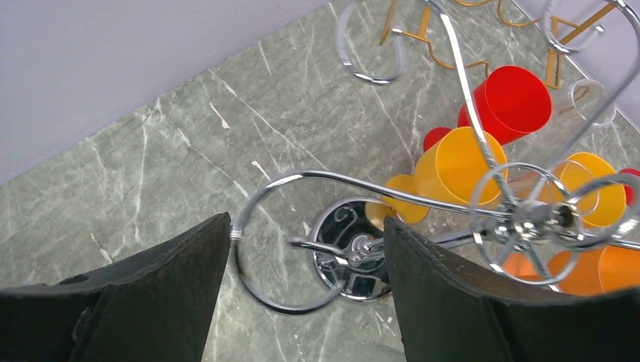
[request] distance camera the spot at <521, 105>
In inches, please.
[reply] 15.7
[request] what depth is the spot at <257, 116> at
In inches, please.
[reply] 19.1
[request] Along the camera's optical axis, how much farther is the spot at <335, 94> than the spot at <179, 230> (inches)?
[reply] 3.6
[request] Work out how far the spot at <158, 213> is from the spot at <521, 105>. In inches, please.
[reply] 19.0
